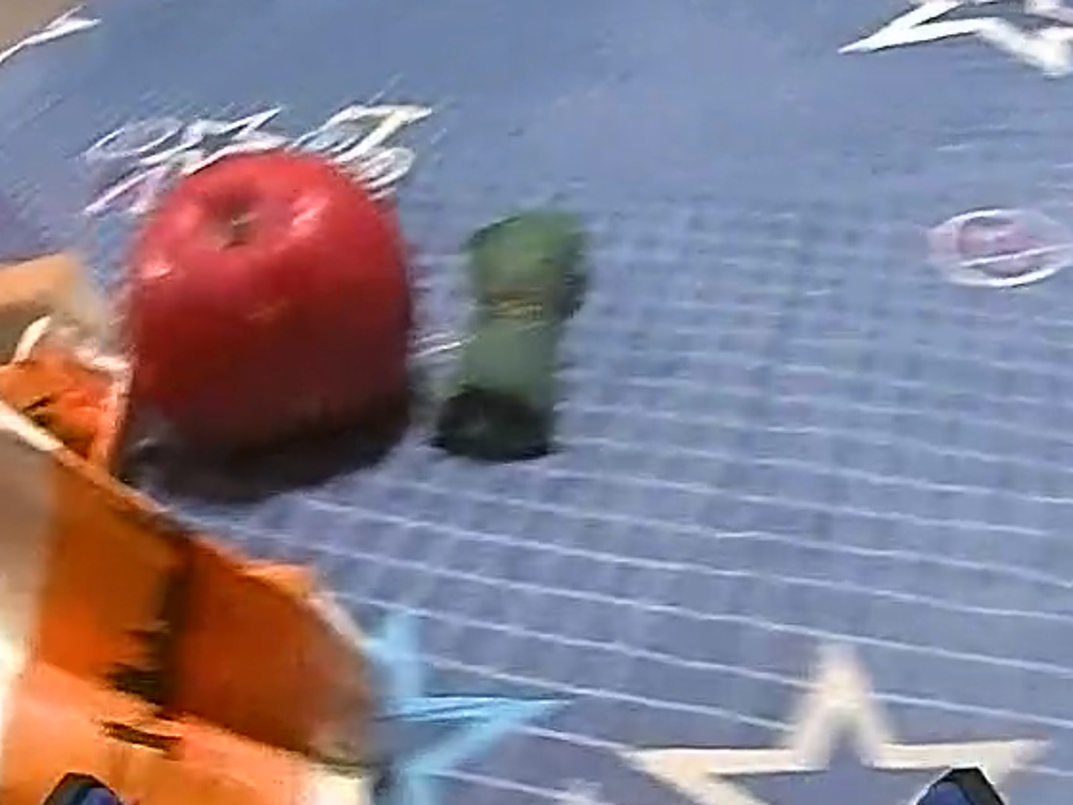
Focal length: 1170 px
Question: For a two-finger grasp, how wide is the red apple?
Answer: 0.072 metres

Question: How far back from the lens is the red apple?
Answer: 0.279 metres

